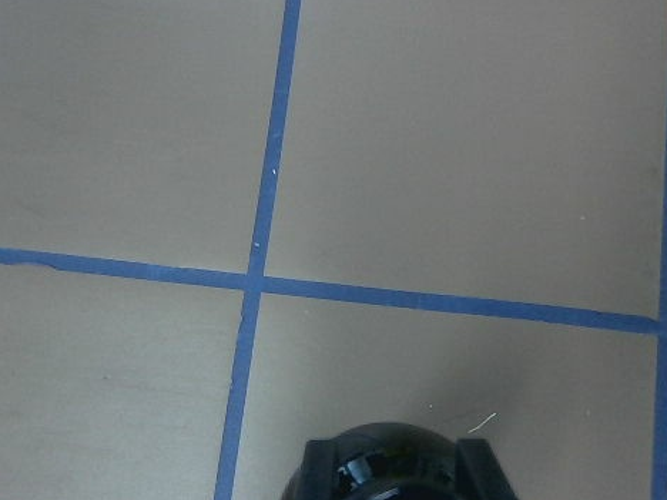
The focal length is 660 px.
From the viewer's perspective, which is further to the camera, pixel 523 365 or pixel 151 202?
pixel 151 202

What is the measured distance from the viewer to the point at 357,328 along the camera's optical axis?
0.387 metres

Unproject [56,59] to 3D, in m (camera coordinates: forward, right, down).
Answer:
(0.426, -0.178, -0.123)

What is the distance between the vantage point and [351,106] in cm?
40.9

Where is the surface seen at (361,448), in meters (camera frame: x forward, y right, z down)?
(0.168, 0.007, 0.050)

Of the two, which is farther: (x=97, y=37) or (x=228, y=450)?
(x=97, y=37)

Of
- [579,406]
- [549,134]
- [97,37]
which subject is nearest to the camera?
[579,406]

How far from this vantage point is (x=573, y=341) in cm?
37.9

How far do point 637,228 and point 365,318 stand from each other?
0.557ft

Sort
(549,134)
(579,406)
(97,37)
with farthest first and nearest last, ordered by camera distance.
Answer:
1. (97,37)
2. (549,134)
3. (579,406)

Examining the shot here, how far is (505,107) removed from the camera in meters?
0.403

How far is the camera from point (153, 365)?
1.281 feet

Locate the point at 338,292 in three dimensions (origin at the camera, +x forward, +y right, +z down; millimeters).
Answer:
(391, 3, 25)

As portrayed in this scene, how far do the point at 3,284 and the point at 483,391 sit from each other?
293 millimetres

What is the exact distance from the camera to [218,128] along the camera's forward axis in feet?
1.351

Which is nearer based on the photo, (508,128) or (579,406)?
(579,406)

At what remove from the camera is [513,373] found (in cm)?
37.8

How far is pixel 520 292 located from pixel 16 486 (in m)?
0.313

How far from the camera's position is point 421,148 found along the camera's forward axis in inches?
15.84

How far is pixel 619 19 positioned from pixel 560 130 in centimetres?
8.3

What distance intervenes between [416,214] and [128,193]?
0.177 metres

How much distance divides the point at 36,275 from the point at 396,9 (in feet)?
0.913

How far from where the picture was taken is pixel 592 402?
1.223ft
